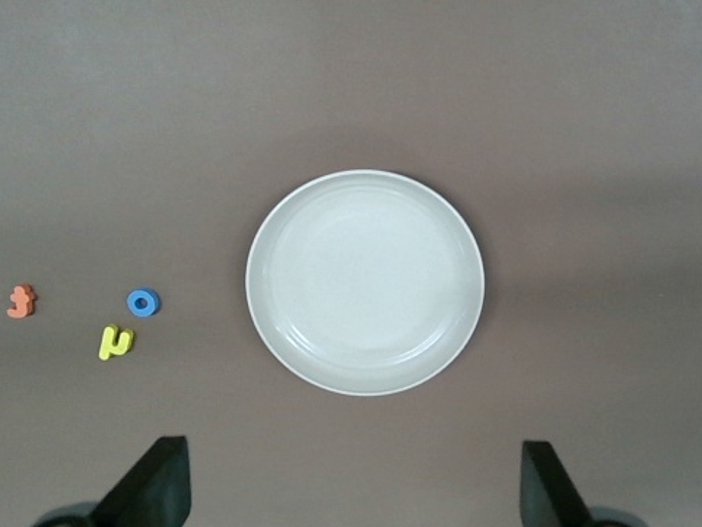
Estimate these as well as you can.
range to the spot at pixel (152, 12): 44.8 cm
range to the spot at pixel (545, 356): 50.2 cm
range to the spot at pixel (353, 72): 44.6 cm
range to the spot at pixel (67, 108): 47.6 cm
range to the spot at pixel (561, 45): 42.5 cm
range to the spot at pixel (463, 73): 43.9 cm
